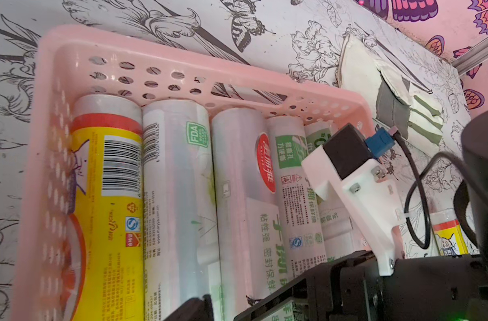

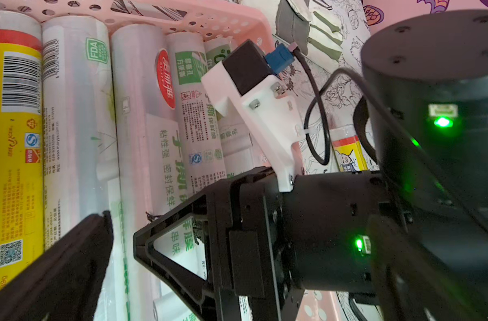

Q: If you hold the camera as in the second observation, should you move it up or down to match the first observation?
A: up
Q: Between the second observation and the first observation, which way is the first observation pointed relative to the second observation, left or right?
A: left
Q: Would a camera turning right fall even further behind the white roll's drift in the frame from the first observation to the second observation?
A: yes
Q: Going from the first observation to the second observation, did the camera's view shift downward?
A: yes
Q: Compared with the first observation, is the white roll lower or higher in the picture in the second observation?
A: higher
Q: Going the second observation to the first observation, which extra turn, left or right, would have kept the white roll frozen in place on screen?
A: right
